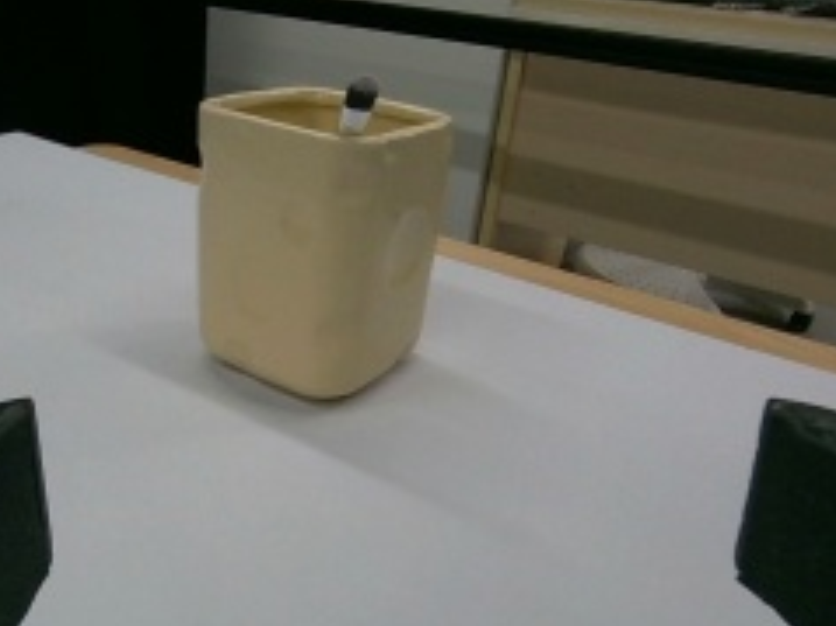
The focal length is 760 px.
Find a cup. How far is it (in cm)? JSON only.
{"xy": [323, 197], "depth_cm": 26.7}
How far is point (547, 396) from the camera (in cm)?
33.6
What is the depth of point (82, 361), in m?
0.331
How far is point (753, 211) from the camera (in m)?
1.313
